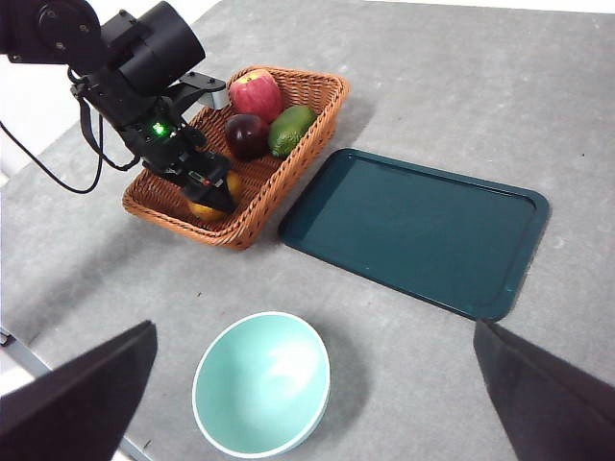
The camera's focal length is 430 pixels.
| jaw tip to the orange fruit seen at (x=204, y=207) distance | 42.0 centimetres |
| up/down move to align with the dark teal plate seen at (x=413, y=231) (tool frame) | 10.1 centimetres down |
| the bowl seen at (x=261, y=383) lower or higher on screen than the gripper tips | lower |
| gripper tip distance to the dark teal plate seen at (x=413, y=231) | 36.5 centimetres |
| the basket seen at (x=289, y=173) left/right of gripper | left |
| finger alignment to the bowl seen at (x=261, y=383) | 5.1 centimetres to the left, then 21.2 centimetres down |
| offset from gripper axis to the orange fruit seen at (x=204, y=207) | 13.3 centimetres to the left, then 9.2 centimetres down |
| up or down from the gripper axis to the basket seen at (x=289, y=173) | down |
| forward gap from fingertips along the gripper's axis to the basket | 39.2 centimetres |
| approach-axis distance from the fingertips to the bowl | 22.5 centimetres |
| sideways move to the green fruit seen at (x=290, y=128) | 3.1 centimetres to the left |
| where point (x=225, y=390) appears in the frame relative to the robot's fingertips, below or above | below |
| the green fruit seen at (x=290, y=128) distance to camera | 54.3 centimetres |
